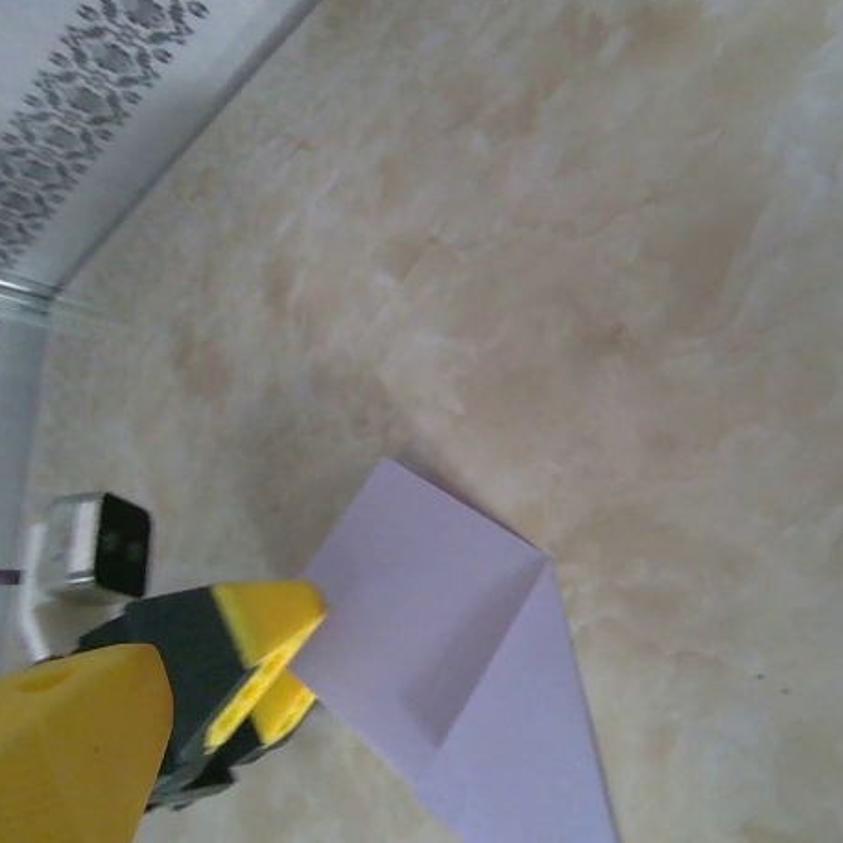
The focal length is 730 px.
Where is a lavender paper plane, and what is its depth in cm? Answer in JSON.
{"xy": [441, 653], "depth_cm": 27.7}
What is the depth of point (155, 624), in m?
0.258
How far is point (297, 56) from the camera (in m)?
0.515
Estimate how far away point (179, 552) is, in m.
0.477
